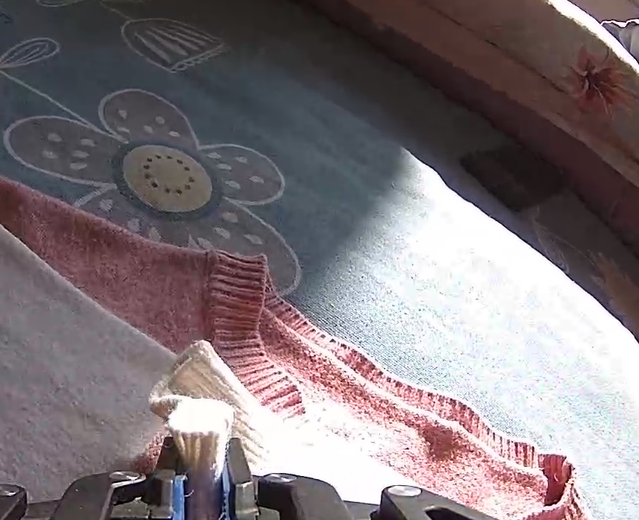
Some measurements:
pixel 478,14 observed depth - 63 cm
depth excess of pixel 300,148 over pixel 141,383 - 21 cm
pixel 432,33 distance from lens - 66 cm
camera depth of pixel 33,188 - 25 cm
closer to camera (pixel 219,249 vs pixel 47,343) - pixel 47,343
pixel 33,188 to pixel 219,249 straight line - 10 cm
